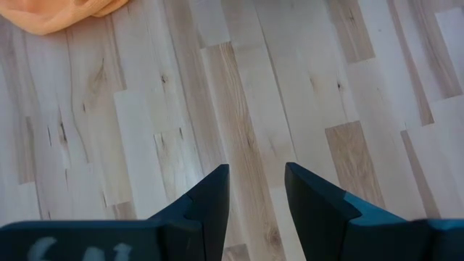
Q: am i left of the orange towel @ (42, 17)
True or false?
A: False
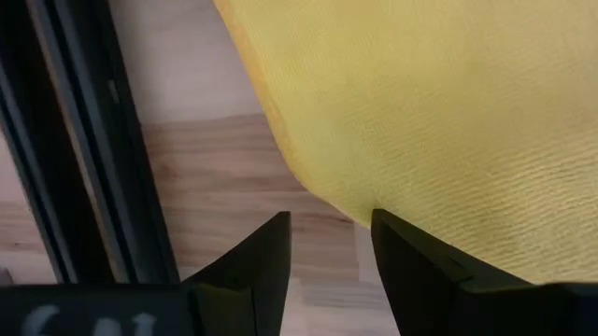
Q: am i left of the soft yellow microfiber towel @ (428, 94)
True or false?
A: True
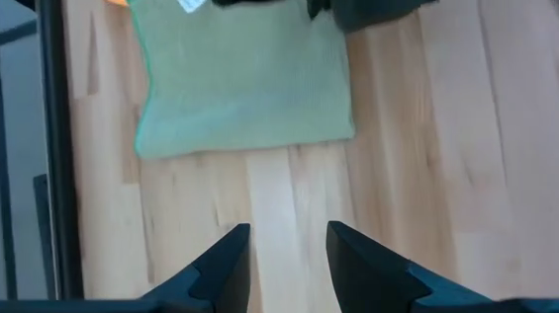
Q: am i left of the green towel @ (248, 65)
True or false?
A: False
